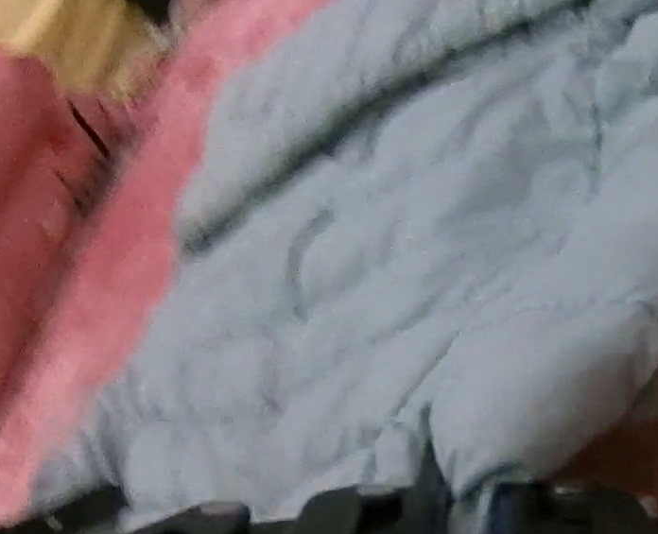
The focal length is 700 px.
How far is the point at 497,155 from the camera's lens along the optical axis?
0.842 ft

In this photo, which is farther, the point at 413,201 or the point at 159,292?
the point at 159,292

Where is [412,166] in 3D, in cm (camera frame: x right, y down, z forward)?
(3.6, -4.3, 30.1)

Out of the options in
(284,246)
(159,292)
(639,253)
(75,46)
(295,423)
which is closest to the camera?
(639,253)

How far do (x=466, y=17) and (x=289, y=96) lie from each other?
142mm

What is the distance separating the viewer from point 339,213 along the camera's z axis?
32.8cm

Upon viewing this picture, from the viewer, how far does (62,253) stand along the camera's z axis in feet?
3.315

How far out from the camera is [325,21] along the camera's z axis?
1.461 ft

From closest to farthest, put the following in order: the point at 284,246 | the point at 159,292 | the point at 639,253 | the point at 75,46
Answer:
the point at 639,253, the point at 284,246, the point at 159,292, the point at 75,46

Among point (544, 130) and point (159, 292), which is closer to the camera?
point (544, 130)

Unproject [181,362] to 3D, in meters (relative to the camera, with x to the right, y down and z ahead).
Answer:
(-0.078, 0.049, 0.360)

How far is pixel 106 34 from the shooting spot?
5.136ft

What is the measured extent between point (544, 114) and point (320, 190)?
0.143 m

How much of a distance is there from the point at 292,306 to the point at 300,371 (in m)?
0.049

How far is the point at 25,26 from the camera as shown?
4.770 ft

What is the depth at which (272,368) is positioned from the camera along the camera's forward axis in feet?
0.923

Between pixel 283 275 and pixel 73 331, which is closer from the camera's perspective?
pixel 283 275

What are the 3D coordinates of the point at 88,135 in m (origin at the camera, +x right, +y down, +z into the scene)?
(-0.389, -0.205, 1.060)

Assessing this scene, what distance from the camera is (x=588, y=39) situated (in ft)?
0.892

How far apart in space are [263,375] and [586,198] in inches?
5.67

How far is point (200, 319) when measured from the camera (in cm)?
37.5

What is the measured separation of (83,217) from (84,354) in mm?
403

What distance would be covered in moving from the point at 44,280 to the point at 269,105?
65.8cm
